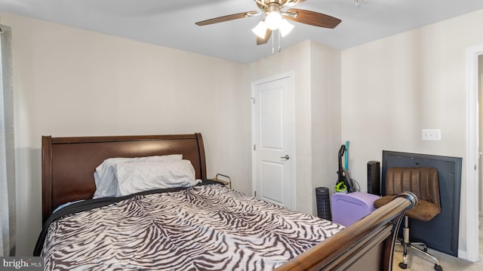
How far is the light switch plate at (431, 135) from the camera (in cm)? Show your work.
Edges: (421, 134), (440, 134)
True size ≈ 20.8 cm
Apparent size = 440 − 421 = 19 px
Focal length ≈ 230 px
Distance = focal length × true size ÷ apparent size = 230 × 20.8 ÷ 19 = 251.8 cm
